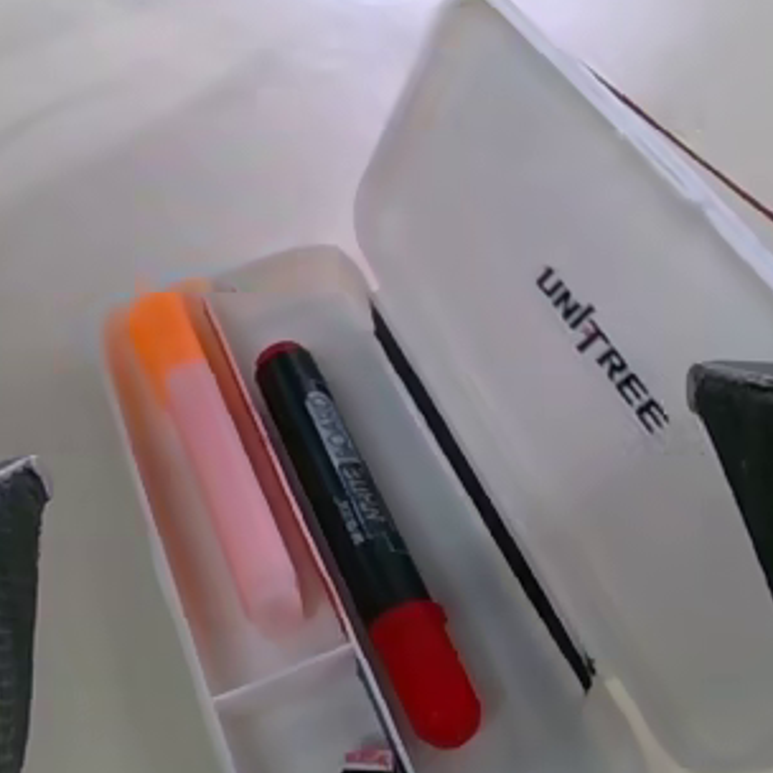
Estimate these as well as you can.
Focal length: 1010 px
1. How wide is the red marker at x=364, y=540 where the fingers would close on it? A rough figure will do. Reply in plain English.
Around 17 millimetres across.
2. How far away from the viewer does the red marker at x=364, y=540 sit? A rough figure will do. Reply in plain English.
About 248 millimetres from the camera.
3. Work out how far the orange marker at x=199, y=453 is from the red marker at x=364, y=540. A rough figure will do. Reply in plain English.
My estimate is 50 millimetres.
